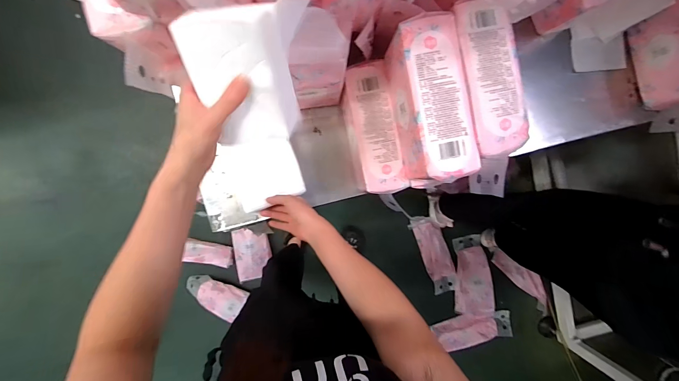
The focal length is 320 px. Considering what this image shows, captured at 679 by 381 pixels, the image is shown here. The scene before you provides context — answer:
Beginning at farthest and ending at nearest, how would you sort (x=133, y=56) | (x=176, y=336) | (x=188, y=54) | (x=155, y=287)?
1. (x=176, y=336)
2. (x=133, y=56)
3. (x=155, y=287)
4. (x=188, y=54)

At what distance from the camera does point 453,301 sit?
143.3cm

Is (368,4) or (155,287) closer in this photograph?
(155,287)

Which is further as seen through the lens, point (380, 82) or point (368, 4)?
point (380, 82)

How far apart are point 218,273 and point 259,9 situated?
1.291 meters

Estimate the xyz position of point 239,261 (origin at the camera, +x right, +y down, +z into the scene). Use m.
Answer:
(-0.400, 0.284, 1.301)

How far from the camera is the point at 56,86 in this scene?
1436 millimetres

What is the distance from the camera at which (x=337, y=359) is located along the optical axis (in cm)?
29.3

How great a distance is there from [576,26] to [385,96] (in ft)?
1.725

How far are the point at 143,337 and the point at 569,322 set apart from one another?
1.583 metres

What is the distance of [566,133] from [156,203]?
0.894 m

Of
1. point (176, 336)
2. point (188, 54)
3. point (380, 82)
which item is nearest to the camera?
point (188, 54)

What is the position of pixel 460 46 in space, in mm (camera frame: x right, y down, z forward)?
(186, -221, 500)

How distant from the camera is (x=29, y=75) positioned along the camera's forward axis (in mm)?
1386

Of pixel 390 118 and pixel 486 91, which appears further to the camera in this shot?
pixel 390 118

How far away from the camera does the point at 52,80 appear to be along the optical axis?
56.04 inches

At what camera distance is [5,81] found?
1.364 meters

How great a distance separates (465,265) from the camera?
4.560 ft

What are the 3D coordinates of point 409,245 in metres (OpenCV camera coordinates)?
(0.306, 0.241, 1.424)

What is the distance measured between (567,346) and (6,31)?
2.604 m

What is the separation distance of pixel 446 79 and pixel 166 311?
0.491 metres

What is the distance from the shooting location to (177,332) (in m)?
1.332

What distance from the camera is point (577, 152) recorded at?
4.437 feet
